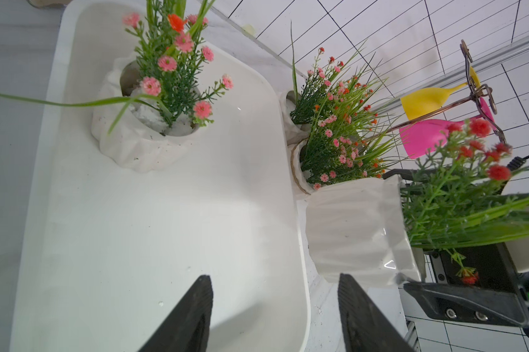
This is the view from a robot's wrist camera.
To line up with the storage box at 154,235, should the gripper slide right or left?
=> Left
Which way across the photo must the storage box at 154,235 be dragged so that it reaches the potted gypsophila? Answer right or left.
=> Right
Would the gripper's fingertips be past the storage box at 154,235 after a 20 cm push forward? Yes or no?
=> Yes
